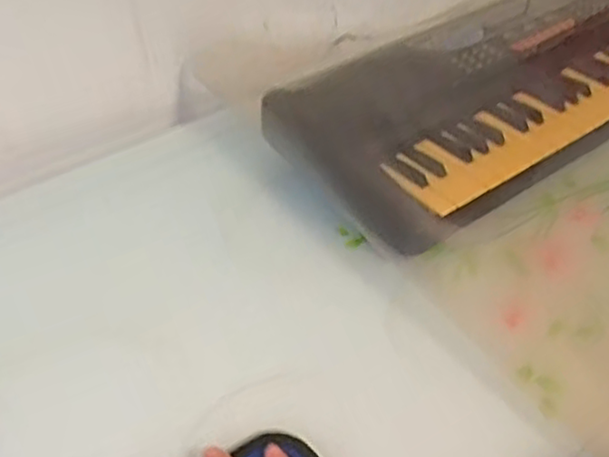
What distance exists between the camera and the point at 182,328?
646 mm

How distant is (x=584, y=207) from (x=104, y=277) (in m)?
0.488

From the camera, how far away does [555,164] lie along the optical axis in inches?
29.54

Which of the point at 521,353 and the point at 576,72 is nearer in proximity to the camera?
the point at 521,353

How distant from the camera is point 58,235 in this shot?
0.750 metres

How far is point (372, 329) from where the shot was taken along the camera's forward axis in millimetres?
616

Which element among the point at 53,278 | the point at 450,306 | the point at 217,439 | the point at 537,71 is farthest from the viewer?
the point at 537,71

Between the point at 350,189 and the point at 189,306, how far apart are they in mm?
195

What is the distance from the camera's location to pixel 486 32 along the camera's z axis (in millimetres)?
878

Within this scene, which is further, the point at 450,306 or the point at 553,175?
the point at 553,175

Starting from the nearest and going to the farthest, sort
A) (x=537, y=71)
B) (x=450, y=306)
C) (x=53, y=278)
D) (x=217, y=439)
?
(x=217, y=439) < (x=450, y=306) < (x=53, y=278) < (x=537, y=71)

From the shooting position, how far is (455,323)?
61.0 cm

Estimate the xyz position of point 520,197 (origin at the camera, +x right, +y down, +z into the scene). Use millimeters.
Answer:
(226, -33, 725)

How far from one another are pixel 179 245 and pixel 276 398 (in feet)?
0.703

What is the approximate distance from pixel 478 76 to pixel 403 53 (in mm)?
91

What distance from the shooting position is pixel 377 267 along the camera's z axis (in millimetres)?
670

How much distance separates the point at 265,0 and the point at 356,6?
0.142m

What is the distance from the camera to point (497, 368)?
1.896ft

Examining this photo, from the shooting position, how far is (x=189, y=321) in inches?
25.59

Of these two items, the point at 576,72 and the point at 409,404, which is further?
the point at 576,72

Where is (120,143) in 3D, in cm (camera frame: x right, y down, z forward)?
(-20.8, -9.6, 86.4)

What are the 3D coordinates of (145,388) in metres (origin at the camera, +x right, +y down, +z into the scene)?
(-0.128, 0.131, 0.601)

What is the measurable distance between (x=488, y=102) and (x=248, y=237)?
1.014 feet
